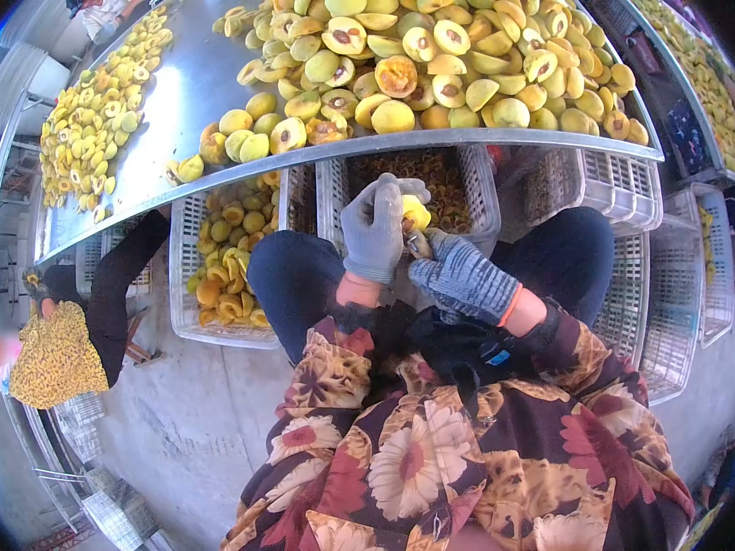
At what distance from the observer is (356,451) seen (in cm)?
22.0

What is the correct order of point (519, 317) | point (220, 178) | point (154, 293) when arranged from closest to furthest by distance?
point (519, 317) < point (220, 178) < point (154, 293)

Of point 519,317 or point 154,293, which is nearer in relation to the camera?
point 519,317

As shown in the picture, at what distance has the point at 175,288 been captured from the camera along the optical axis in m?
0.625

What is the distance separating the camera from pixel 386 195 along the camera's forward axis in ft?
0.856

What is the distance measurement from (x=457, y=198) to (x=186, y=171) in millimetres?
642

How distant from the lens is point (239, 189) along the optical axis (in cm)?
74.3

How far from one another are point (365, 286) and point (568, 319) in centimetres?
23.1

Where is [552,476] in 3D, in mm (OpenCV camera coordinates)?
(138, 146, 132)

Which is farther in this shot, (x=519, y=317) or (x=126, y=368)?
(x=126, y=368)

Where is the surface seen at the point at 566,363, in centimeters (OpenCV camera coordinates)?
(21.5, 9.4, 23.8)

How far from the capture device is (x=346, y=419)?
29.4cm

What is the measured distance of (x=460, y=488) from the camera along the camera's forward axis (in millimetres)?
154

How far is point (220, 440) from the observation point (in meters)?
0.921

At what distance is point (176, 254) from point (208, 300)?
0.532 feet

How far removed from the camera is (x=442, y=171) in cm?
74.5

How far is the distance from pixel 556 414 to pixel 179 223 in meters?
0.858

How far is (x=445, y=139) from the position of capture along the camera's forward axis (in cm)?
34.2

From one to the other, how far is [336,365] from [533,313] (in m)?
0.219

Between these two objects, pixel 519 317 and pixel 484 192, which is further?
pixel 484 192

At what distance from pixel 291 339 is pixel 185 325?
1.472ft

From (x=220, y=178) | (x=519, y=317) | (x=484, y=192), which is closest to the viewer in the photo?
(x=519, y=317)

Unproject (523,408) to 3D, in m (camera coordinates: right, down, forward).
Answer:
(0.140, 0.117, 0.204)
